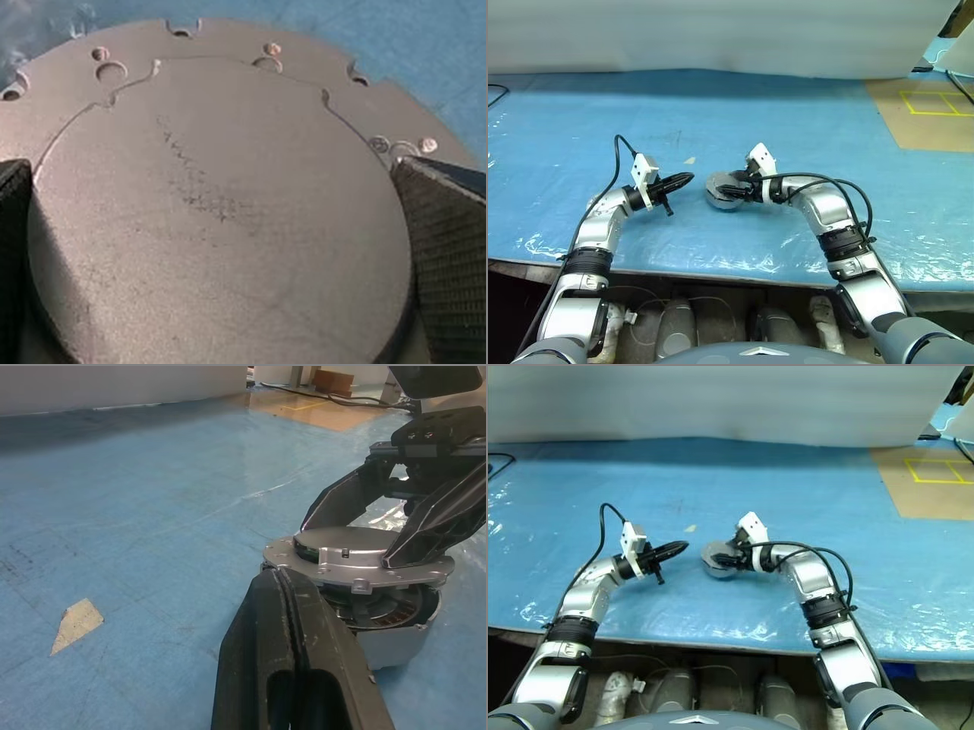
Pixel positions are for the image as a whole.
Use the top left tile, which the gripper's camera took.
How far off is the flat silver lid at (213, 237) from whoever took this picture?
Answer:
9.4 cm
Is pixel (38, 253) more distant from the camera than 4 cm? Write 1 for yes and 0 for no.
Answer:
1
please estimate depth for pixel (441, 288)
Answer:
9.2 cm
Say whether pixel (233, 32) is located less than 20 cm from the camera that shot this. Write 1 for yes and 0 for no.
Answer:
1
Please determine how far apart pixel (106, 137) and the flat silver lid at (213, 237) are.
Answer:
2.3 cm
